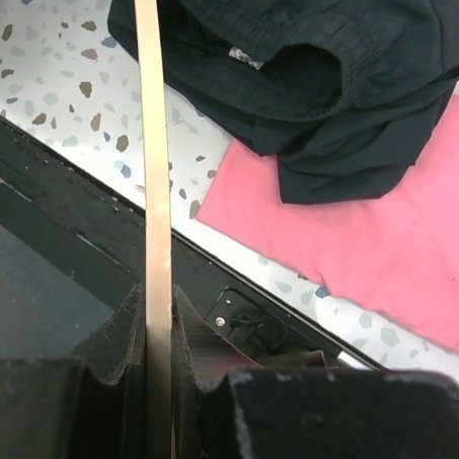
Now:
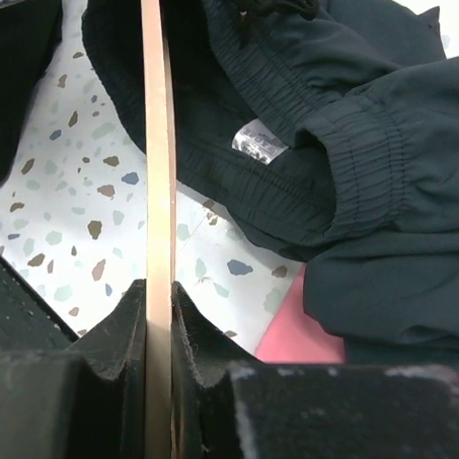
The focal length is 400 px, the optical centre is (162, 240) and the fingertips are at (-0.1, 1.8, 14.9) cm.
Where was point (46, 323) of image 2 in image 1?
[61, 168]
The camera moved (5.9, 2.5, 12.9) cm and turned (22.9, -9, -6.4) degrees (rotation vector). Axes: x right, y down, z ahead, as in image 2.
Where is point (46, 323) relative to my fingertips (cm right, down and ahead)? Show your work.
Match in image 1: (61, 168)
Lens distortion: small
Without the rotation = (61, 168) rotated by (-22.9, 9, 6.4) degrees = (126, 323)
Shift in x = 126 − 46 = 80 px
Pixels from centre = 126 − 162 = -36 px
Depth = (focal length × move right − pixels from centre × move ahead) ÷ shift = (400 × 5.9 − (-36) × 12.9) ÷ 80 = (2360 − (-464.4)) ÷ 80 = 2824.4 ÷ 80 = 35.3 cm
Right of the camera = (x − centre x) × depth ÷ focal length = (46 − 162) × 35.3 ÷ 400 = -10.2 cm
Down from the camera = (y − centre y) × depth ÷ focal length = (323 − 240) × 35.3 ÷ 400 = 7.3 cm
From the fingertips = (right, down, depth) − fingertips = (-10.2, 7.3, 35.3) − (-0.1, 1.8, 14.9) = (-10.1, 5.5, 20.4) cm
Is that point where the fingertips would close? no
